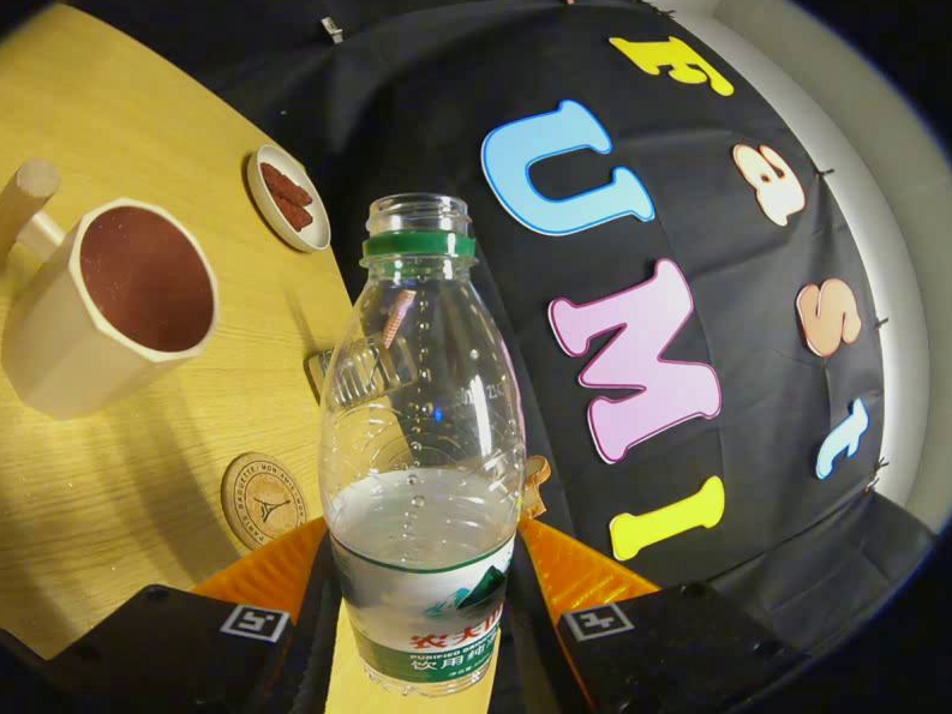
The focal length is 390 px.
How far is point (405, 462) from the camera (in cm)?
9.4
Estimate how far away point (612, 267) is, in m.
0.631
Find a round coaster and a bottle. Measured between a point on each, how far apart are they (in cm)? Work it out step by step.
Round coaster: pixel (259, 491), depth ≈ 25.6 cm
Bottle: pixel (420, 397), depth ≈ 9.4 cm
Gap in the image plane ≈ 16.1 cm
Depth gap = 25.6 - 9.4 = 16.2 cm
Straight-line distance = √(gap in the image plane² + depth gap²) = √(16.1² + 16.2²) = 22.8 cm
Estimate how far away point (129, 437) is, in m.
0.185
